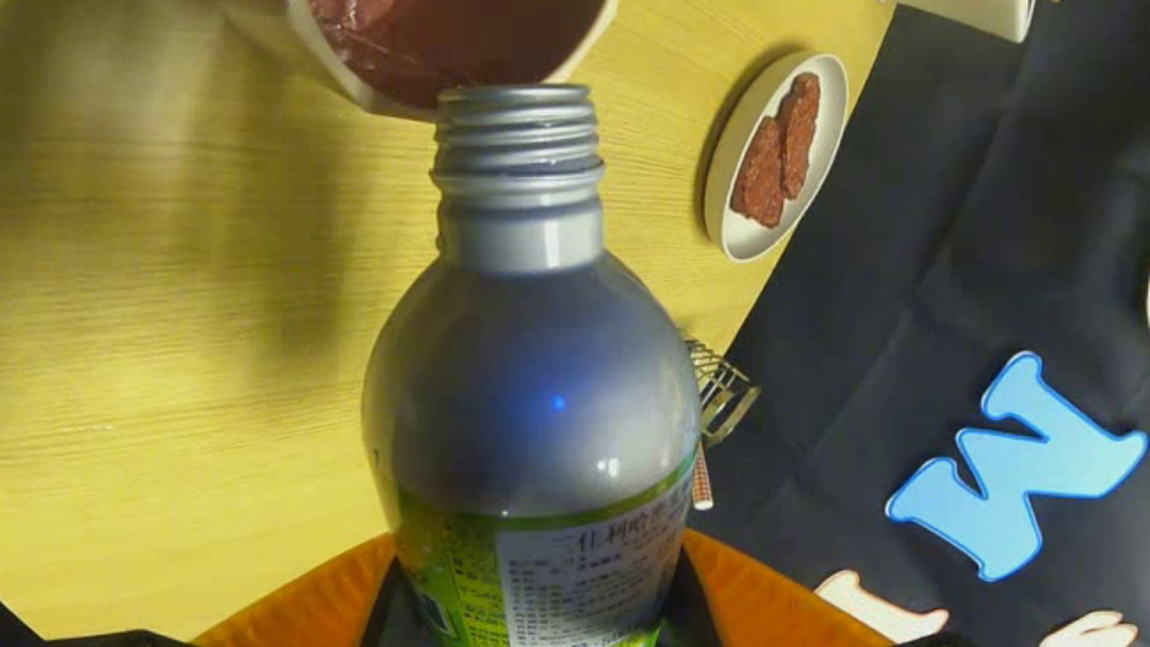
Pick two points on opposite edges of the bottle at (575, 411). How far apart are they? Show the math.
True size: about 5.6 cm
Edges: (364, 411), (699, 411)
Apparent size = 699 - 364 = 335 px
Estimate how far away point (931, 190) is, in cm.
61.1
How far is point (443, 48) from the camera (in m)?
0.144
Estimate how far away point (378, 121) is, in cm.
22.4
